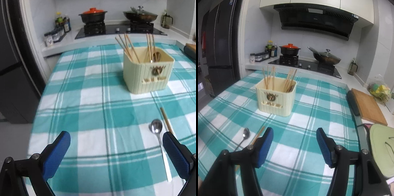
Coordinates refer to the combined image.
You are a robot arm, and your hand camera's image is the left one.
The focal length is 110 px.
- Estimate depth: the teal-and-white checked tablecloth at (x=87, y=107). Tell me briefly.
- Roughly 37.5 cm.
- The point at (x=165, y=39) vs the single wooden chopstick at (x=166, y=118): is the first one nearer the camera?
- no
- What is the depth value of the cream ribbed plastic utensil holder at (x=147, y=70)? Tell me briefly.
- About 31.3 cm.
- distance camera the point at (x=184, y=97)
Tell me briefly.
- That's 33.9 cm.
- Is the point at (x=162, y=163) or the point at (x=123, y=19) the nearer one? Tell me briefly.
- That's the point at (x=162, y=163).
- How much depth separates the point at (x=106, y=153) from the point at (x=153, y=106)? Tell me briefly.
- Estimated 7.3 cm.
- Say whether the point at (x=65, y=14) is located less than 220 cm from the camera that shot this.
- yes
